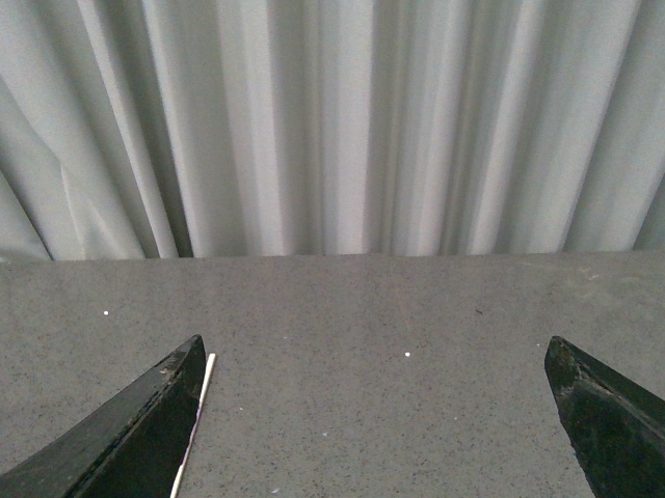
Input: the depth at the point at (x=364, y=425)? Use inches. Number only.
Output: 16.2
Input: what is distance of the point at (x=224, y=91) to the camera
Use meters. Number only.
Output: 0.626
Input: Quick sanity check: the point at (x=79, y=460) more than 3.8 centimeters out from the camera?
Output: yep
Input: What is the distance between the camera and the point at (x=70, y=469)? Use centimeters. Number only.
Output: 6.0
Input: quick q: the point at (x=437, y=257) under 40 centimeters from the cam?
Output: nope
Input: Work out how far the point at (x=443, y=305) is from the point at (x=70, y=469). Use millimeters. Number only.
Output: 556
